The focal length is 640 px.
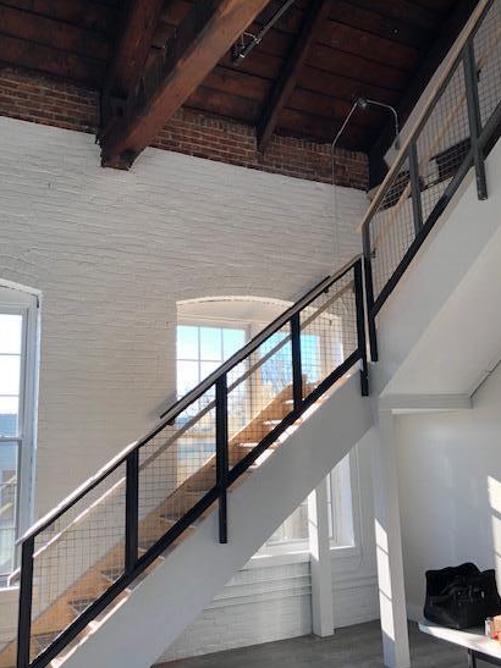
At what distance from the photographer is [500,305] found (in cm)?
459

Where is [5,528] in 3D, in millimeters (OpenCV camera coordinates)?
(-1859, 1474, 4846)

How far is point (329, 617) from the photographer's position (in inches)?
226

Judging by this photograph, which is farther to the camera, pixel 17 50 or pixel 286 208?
pixel 286 208

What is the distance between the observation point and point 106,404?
514 cm

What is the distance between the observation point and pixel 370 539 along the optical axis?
6.27m

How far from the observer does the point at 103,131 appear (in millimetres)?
5314

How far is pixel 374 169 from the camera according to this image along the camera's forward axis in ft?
22.6

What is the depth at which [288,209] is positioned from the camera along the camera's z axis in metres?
6.31

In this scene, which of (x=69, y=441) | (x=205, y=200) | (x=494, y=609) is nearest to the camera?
(x=494, y=609)

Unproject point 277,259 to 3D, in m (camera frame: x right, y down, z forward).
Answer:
(0.26, -0.72, 6.14)

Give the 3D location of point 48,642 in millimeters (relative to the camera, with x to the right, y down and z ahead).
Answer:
(-1310, 2002, 4143)

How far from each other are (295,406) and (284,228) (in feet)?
7.76

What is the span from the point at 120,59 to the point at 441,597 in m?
4.42

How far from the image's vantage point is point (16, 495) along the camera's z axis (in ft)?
16.1

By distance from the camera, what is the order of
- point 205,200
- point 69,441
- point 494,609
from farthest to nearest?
point 205,200 → point 69,441 → point 494,609

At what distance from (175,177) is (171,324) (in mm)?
1349

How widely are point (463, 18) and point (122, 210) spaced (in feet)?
11.9

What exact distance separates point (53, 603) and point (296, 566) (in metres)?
2.34

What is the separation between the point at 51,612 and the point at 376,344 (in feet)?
9.74

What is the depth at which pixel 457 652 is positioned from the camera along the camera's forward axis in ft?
16.5

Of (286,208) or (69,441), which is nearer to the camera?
(69,441)
